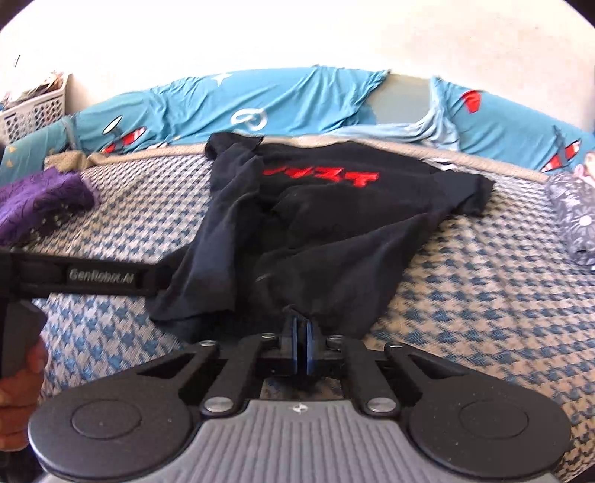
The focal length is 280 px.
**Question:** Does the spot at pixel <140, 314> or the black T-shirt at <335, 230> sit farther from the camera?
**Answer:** black T-shirt at <335, 230>

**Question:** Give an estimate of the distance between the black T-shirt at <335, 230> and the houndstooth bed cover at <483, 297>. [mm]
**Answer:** 156

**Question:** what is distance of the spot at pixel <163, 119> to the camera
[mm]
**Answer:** 530

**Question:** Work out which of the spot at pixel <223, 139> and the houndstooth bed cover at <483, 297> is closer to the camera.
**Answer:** houndstooth bed cover at <483, 297>

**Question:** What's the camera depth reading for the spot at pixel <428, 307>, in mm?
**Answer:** 205

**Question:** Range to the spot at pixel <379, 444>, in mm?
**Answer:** 44

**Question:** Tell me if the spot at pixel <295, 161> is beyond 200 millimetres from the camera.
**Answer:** yep

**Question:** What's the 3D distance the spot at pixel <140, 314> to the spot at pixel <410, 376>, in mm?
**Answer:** 213

